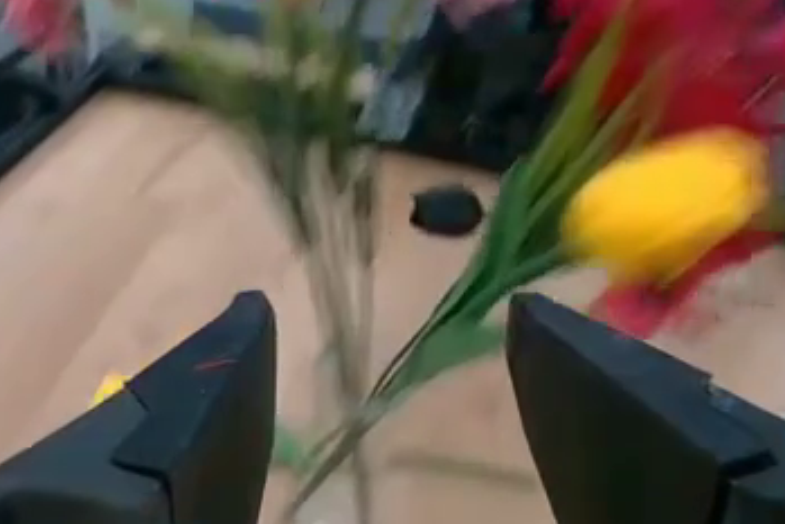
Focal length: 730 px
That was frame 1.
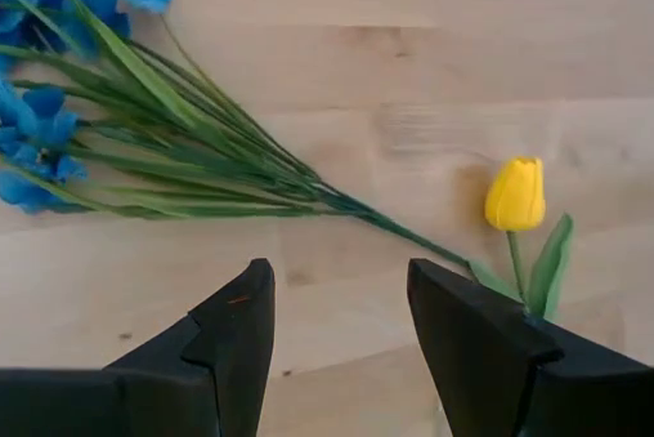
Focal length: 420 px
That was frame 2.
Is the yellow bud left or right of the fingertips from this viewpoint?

right

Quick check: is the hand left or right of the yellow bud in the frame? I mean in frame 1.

left

